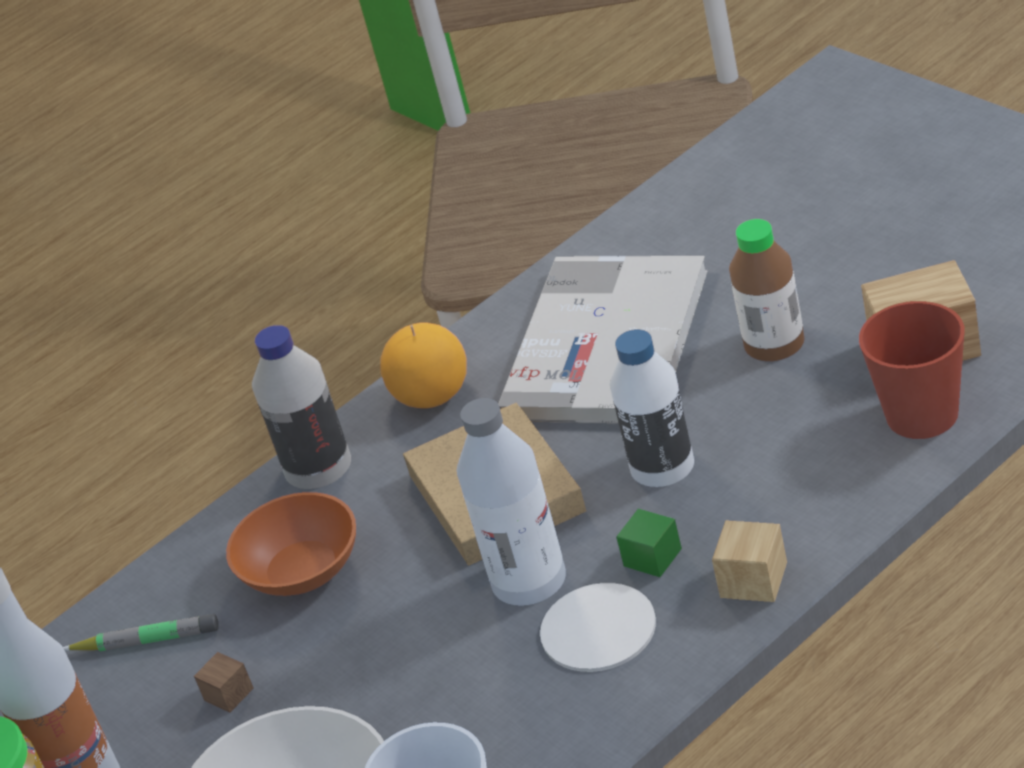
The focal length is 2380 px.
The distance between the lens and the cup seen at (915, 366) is 1.87 meters.
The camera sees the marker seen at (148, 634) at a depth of 1.94 meters.
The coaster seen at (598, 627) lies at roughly 1.85 meters from the camera.
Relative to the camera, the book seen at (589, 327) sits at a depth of 2.11 meters.
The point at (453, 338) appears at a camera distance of 2.08 meters.
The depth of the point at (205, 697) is 1.88 meters.
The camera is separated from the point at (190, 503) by 3.53 meters.
